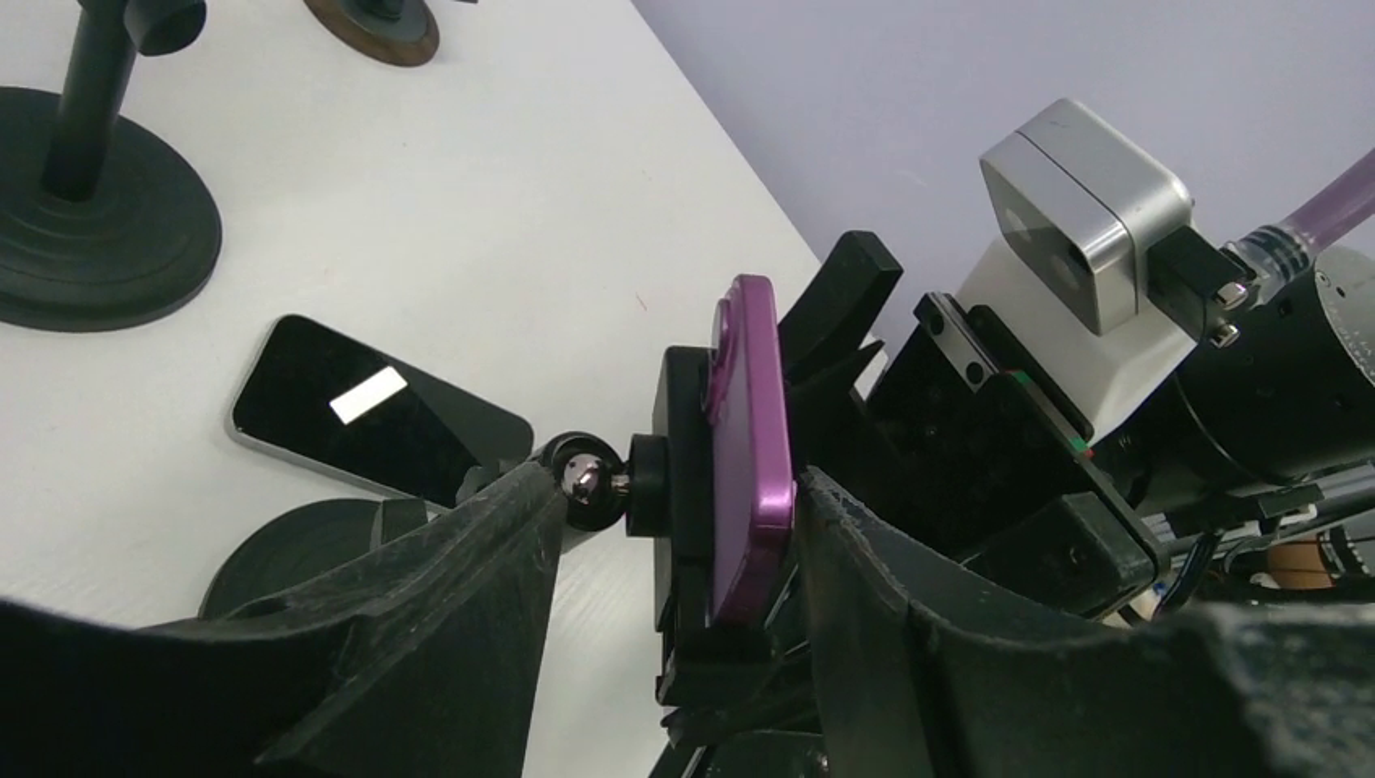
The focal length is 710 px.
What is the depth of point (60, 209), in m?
0.285
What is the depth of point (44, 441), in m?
0.265
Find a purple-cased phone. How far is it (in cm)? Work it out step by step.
Position in the image: (746, 412)
Opposite edges: (745, 276), (756, 619)
Apparent size = sqrt((756 - 745)^2 + (619 - 276)^2) = 343 px
True size ≈ 7.1 cm
Distance from the camera = focal length * true size / apparent size = 710 * 7.1 / 343 = 14.7 cm
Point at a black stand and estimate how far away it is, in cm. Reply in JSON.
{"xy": [107, 206], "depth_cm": 29.8}
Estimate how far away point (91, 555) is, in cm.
26.0
